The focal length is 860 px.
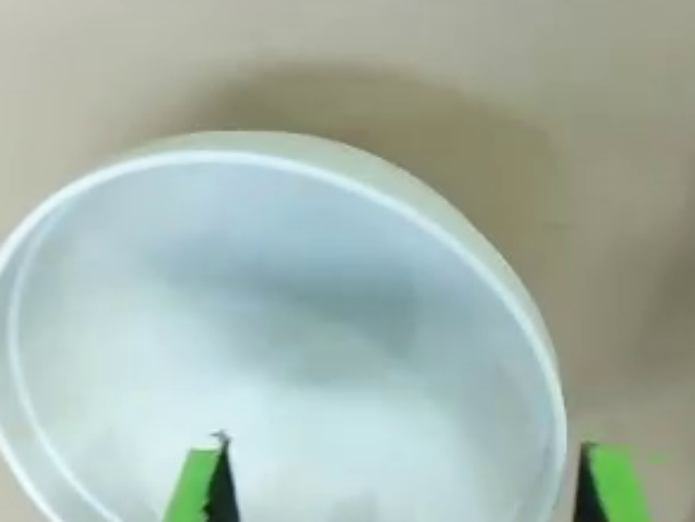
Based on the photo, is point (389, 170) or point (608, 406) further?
point (608, 406)

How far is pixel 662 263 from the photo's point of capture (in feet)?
0.577

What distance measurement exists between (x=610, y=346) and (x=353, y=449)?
6.5cm

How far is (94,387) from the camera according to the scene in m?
0.190

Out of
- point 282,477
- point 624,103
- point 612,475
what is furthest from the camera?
point 282,477

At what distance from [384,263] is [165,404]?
64 mm

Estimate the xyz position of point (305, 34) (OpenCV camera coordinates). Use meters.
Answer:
(-0.009, -0.045, 0.168)

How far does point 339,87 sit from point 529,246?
0.052 meters

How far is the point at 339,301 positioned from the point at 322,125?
39mm

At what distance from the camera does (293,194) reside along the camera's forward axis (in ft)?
0.580

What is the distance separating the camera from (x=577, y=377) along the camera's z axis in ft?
0.632

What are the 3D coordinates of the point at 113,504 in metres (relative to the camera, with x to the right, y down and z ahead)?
(-0.054, 0.055, 0.188)

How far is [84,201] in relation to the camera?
14.8 centimetres

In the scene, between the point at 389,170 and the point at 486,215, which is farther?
the point at 486,215

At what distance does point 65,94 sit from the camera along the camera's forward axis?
18.4 cm

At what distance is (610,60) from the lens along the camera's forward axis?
0.158m

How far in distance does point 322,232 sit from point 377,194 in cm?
5.3

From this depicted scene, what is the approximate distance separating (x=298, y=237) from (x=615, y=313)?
7.1 cm

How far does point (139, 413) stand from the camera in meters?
0.198

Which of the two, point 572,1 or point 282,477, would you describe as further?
point 282,477

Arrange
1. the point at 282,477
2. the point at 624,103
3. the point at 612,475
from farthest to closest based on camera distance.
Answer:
the point at 282,477 > the point at 624,103 > the point at 612,475

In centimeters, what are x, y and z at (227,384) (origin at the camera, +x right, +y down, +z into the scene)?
(-2.9, 3.0, 20.5)

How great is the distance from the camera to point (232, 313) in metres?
0.197
